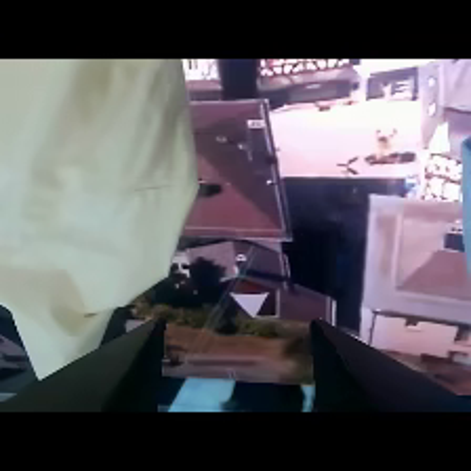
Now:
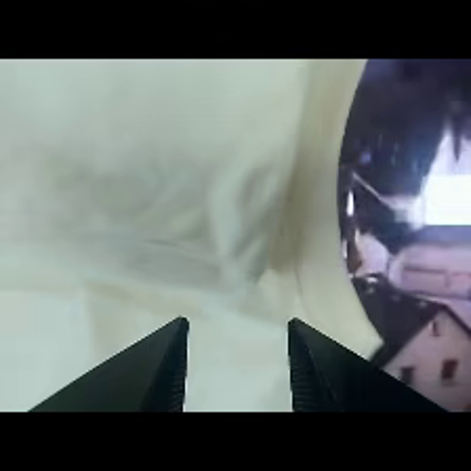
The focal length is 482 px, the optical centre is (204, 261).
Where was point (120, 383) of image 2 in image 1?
on the gripper
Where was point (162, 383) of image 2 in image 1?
on the gripper
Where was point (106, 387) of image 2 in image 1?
on the gripper
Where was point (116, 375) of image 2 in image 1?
on the gripper
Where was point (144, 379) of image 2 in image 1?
on the gripper
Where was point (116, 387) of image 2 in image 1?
on the gripper
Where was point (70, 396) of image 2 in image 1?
on the gripper
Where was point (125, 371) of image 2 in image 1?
on the gripper
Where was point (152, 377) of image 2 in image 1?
on the gripper
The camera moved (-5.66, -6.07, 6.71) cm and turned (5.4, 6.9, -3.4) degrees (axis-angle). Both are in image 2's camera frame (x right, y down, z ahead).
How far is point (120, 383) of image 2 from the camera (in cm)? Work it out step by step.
Same point in image 1: it moves with the camera, so can't triangulate
Depth by eye: about 11.2 cm
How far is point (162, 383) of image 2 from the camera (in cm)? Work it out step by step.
Same point in image 1: it moves with the camera, so can't triangulate
Depth by eye: about 13.4 cm
